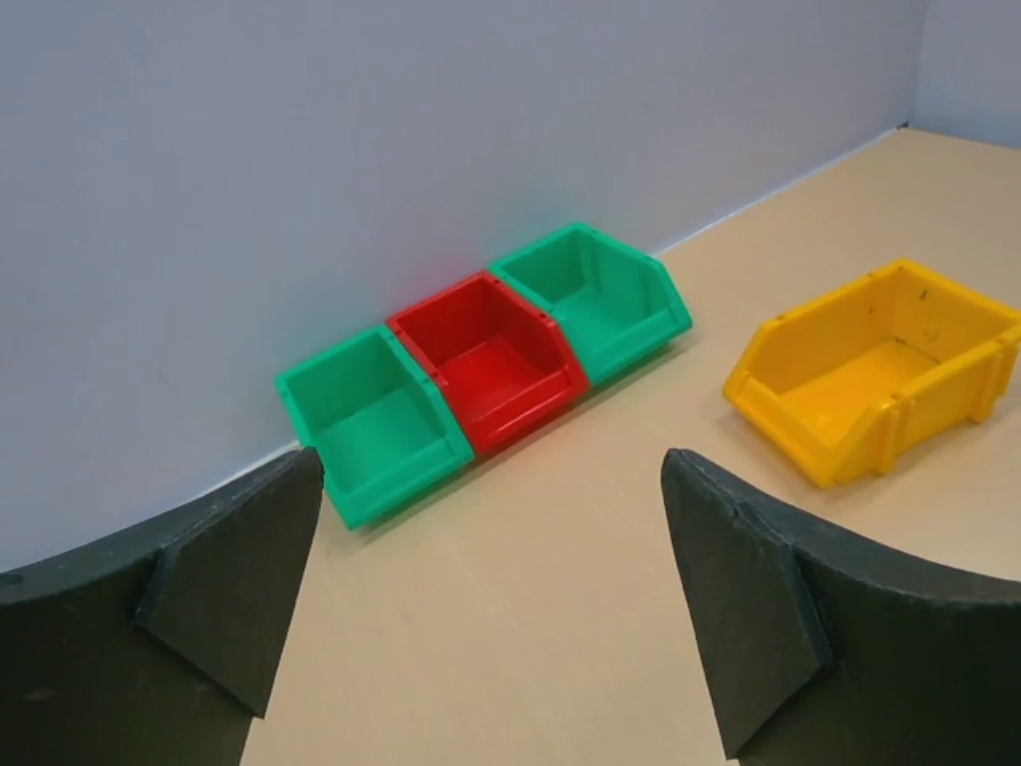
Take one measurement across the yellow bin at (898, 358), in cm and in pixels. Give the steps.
Physical span ≈ 13.2 cm
Edges: (839, 289), (916, 443)
Span in pixels = √((916 - 839)² + (443 - 289)²) = 172 px
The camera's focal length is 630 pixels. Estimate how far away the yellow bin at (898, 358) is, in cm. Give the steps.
Depth = focal length · physical span / span in pixels = 630 · 13.2 / 172 = 48.3 cm
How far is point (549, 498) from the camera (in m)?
0.51
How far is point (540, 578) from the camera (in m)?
0.46
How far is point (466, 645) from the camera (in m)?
0.44
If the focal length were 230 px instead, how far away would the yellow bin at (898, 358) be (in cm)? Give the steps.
Depth = focal length · physical span / span in pixels = 230 · 13.2 / 172 = 17.7 cm
